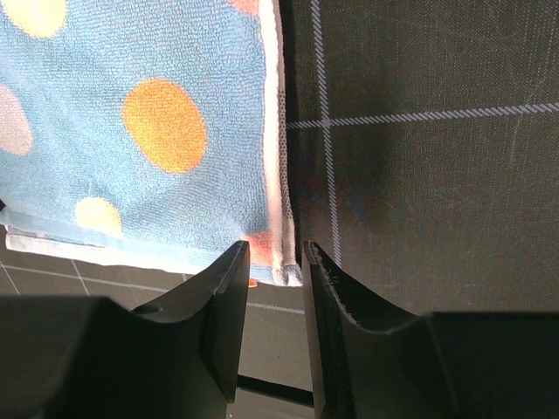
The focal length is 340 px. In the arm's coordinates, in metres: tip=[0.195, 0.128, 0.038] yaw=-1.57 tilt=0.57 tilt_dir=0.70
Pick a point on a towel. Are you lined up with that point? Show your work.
Towel: pixel (144, 148)
Going straight down, the gripper lands at: (291, 229)
Gap right in the picture ≈ -0.082 m
Gap up in the picture ≈ 0.032 m
Picture right, in the arm's axes = (cos(yaw), sin(yaw)) = (cos(-1.57), sin(-1.57)) = (0.001, -1.000)
Picture up, in the arm's axes = (-sin(yaw), cos(yaw)) = (1.000, 0.001)
Move = gap right × picture right + gap up × picture up = -0.082 × (0.001, -1.000) + 0.032 × (1.000, 0.001) = (0.032, 0.082) m
Target = tip + move = (0.195, 0.128) + (0.032, 0.082) = (0.227, 0.210) m
Distance to move = √(0.032² + 0.082²) = 0.088 m
Lined up (within 0.02 m)? 0.088 ≥ 0.02, so no
